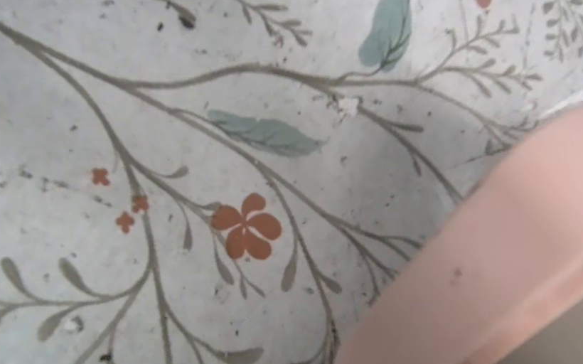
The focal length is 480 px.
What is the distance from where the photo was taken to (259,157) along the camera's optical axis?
116 millimetres

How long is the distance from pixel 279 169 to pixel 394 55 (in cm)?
4.4

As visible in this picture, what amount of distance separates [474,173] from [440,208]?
0.015 meters

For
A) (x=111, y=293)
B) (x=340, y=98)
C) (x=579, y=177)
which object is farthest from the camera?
(x=340, y=98)

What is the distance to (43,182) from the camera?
0.330 feet

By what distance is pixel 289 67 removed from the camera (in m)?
0.124

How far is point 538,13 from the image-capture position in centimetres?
15.2

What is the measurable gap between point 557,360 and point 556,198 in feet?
0.156

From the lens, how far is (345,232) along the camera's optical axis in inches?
4.68

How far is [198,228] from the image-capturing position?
108mm

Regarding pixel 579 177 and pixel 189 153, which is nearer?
pixel 579 177

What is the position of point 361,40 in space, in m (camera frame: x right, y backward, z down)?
(0.018, -0.132, -0.033)

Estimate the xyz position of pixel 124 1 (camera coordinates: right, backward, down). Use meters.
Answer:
(-0.038, -0.115, -0.037)

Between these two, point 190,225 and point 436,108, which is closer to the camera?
point 190,225

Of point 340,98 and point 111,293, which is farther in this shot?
point 340,98

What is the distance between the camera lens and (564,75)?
150 millimetres

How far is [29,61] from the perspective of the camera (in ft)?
0.346

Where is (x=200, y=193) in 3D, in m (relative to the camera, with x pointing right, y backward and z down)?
(-0.021, -0.110, 0.003)

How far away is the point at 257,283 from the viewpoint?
0.359 ft

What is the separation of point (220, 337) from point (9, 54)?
72 millimetres

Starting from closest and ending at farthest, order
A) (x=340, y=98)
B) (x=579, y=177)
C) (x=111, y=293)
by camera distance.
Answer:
1. (x=579, y=177)
2. (x=111, y=293)
3. (x=340, y=98)

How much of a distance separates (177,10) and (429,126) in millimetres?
69
